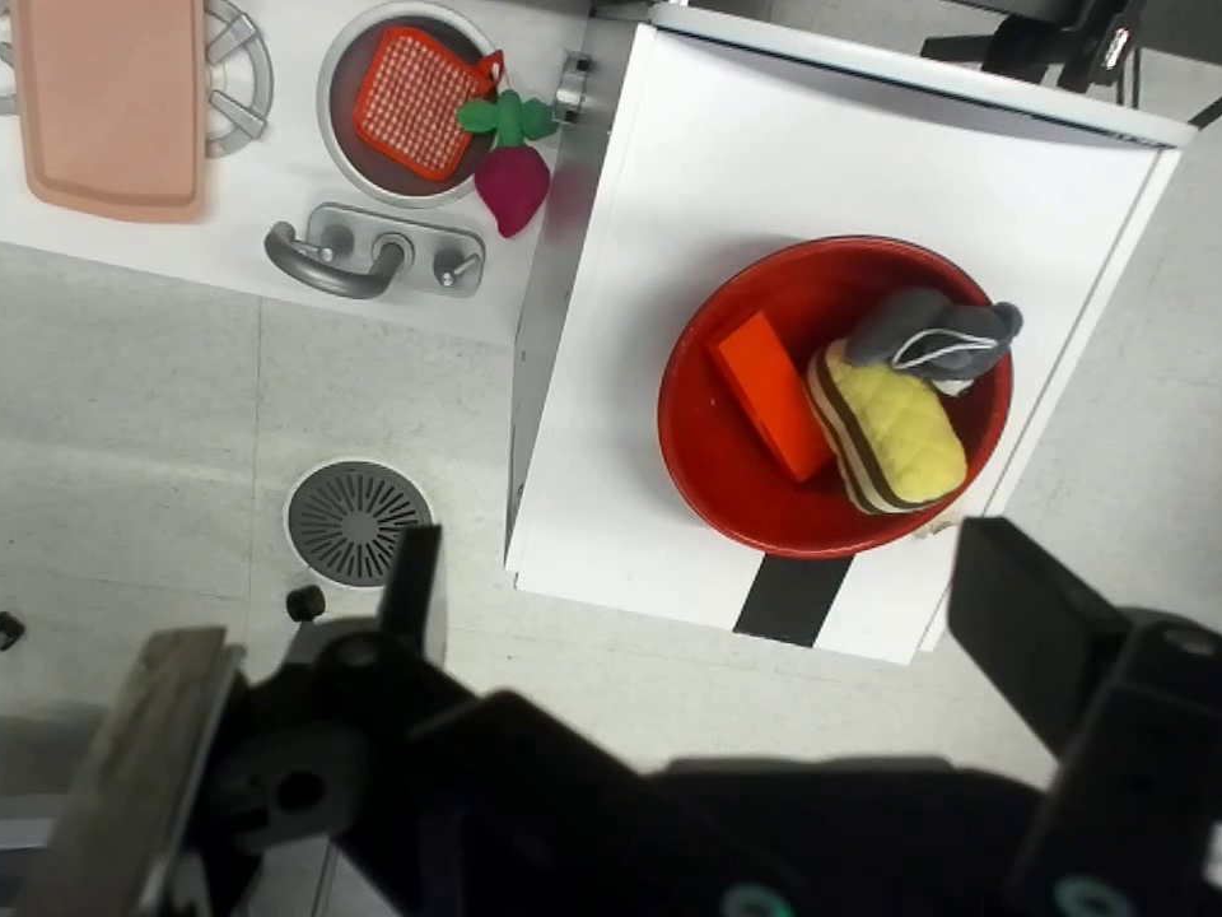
(1) Would a ruler show the orange block as wider than 0.08 meters?
Solution: no
(2) How far apart, point to point, are the fridge located at (600, 476) and the red bowl located at (721, 464)?
Solution: 0.065 meters
